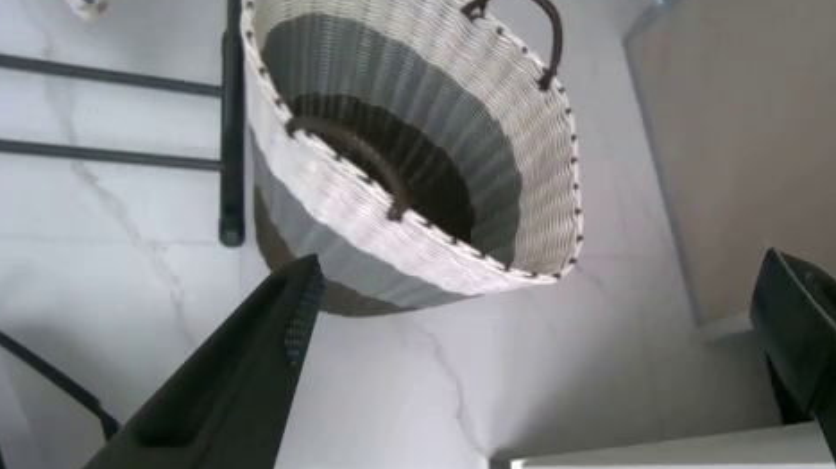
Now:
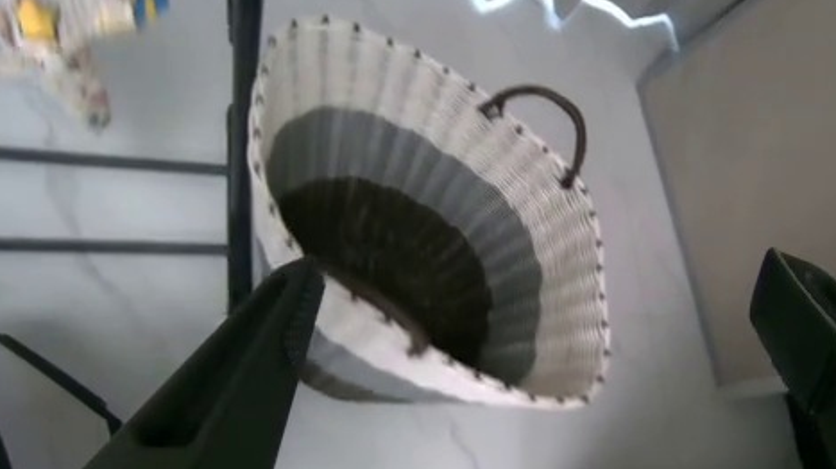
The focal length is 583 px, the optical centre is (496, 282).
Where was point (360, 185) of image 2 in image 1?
[350, 105]
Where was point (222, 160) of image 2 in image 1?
[216, 79]
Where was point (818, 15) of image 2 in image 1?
out of view
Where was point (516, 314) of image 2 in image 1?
[497, 224]
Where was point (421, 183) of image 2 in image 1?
[407, 101]
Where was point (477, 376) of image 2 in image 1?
[454, 243]
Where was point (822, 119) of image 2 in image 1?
[797, 60]
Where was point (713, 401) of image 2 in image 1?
[691, 341]
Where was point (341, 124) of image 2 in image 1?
[331, 35]
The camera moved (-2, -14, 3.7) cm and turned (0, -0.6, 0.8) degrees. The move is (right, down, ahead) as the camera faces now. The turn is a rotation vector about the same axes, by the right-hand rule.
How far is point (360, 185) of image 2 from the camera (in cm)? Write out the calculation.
Match in image 1: (350, 105)
Lens distortion: small
With the camera's turn undone = (350, 105) rotated by (0, 0.6, -0.8) degrees = (354, 107)
Shift in y = 107 - 185 = -78 px
Pixels from centre = 107 - 282 = -175 px
Depth = (focal length × move down - pixels from centre × move ahead) / shift = (583 × (-14) - (-175) × 3.7) / (-78) = (-8162 - (-647.5)) / (-78) = -7514.5 / (-78) = 96.3 cm
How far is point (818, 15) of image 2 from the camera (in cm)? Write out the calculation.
Match in image 1: out of view, so can't triangulate
Depth ≈ 114.6 cm
